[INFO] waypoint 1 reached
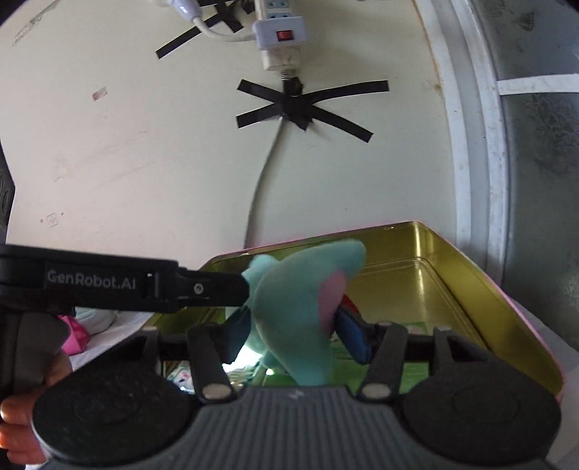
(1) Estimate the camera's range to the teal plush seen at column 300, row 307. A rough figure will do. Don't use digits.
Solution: one hundred twenty-four millimetres
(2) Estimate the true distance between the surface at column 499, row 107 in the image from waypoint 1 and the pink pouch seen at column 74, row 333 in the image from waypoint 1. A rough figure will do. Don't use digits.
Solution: seven hundred thirty-nine millimetres
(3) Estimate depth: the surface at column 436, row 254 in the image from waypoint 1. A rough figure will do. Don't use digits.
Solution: two hundred ninety-one millimetres
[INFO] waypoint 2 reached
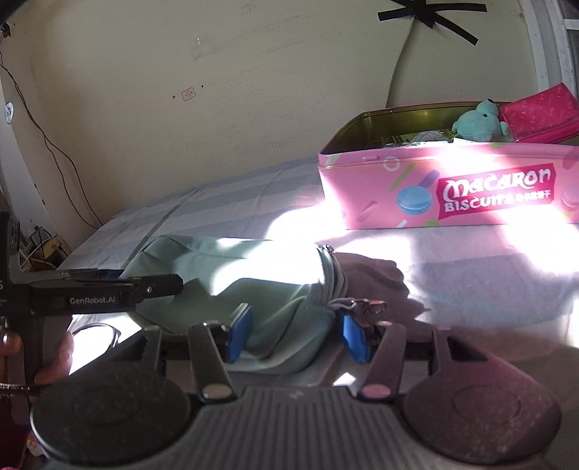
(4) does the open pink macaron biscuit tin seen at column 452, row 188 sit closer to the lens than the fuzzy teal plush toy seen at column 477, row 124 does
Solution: yep
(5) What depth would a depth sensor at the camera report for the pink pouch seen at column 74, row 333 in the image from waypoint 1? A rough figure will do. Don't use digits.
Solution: three hundred two millimetres
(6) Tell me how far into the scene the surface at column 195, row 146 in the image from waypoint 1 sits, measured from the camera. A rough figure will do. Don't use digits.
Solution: three hundred fifty-seven millimetres
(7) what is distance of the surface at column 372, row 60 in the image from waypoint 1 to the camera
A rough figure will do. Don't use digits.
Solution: three hundred twenty-eight millimetres
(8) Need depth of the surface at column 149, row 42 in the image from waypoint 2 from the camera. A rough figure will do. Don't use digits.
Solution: four hundred three millimetres
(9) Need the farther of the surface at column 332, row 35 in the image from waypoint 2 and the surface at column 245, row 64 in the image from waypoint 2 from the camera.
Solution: the surface at column 245, row 64 in the image from waypoint 2
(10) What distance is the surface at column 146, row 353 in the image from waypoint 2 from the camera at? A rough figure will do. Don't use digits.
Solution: sixty-eight millimetres
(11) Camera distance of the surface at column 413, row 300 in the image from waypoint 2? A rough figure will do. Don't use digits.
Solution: one hundred fifty-seven millimetres
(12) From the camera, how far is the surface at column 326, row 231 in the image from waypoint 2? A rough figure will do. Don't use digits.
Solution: two hundred fifty-two millimetres
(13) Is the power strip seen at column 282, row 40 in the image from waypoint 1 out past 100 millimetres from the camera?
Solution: yep
